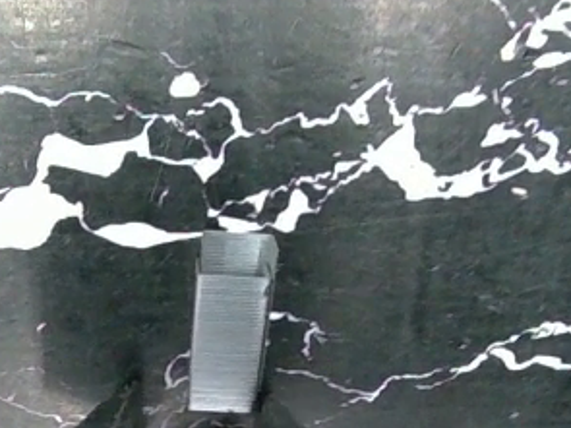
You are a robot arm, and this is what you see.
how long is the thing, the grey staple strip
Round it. 0.03 m.
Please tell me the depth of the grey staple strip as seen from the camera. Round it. 0.14 m.
